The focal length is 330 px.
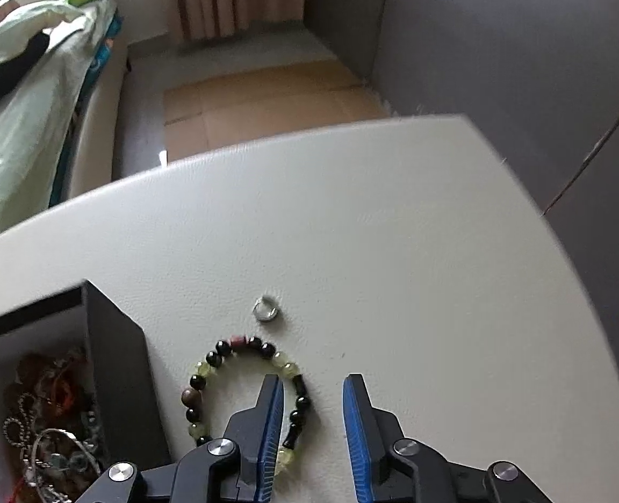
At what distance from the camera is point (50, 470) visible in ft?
0.28

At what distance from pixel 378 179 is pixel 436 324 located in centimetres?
9.9

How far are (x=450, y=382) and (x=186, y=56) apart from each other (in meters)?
1.50

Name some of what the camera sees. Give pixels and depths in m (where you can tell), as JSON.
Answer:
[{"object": "open black box", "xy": [120, 354], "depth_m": 0.112}, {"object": "white table", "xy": [388, 225], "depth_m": 0.189}, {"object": "small silver ring", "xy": [266, 309]}, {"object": "dark wall", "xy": [523, 58], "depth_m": 0.440}]

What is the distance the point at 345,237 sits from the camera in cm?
18.4

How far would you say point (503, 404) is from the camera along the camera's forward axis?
0.447 ft

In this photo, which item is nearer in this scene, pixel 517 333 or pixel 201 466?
pixel 201 466

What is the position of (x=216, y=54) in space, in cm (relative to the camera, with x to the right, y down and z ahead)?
(-38.0, -84.1, 117.4)

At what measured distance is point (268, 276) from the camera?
170 mm

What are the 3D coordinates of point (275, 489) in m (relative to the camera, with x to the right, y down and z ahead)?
(-0.015, 0.102, 0.116)

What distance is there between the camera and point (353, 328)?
0.16m

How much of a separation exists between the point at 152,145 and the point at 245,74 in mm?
446

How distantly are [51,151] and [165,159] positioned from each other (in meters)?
0.48

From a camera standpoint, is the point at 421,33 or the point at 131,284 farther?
the point at 421,33

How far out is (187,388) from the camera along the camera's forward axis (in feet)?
0.45

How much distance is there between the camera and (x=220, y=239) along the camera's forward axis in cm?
18.1

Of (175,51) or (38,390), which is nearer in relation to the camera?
(38,390)

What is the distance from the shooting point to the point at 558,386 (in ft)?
0.45
